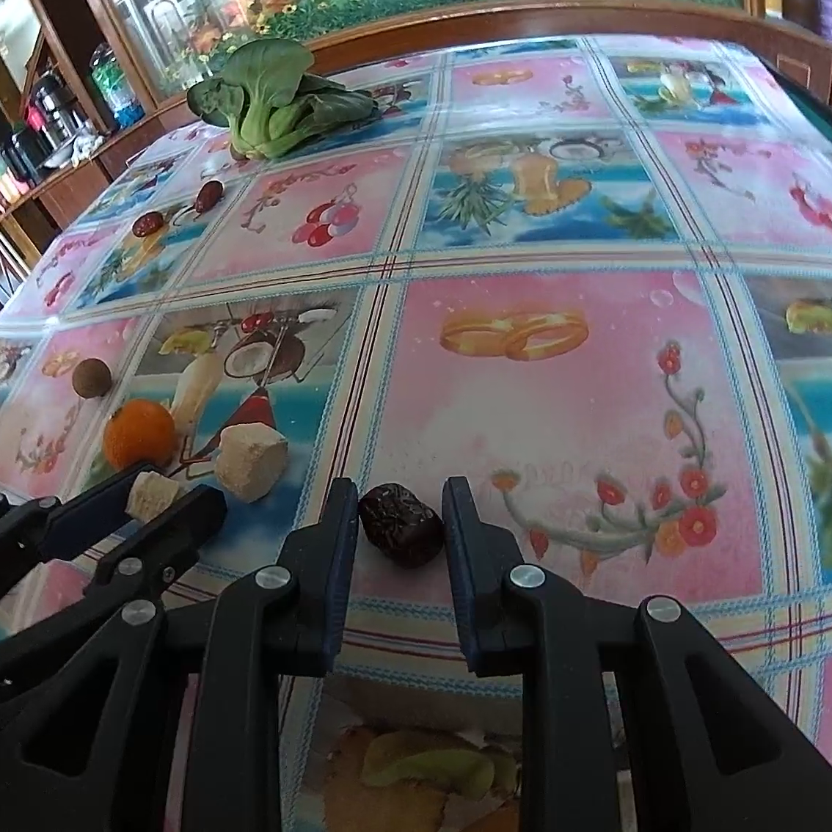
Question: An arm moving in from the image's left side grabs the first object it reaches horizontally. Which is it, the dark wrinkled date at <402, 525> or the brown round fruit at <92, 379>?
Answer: the brown round fruit

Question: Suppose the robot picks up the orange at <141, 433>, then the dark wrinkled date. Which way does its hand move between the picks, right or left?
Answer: right

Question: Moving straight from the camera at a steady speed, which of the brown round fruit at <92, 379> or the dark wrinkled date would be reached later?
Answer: the brown round fruit

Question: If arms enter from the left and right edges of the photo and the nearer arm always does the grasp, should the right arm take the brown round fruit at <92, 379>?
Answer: no

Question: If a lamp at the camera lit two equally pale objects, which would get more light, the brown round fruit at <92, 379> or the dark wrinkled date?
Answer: the dark wrinkled date

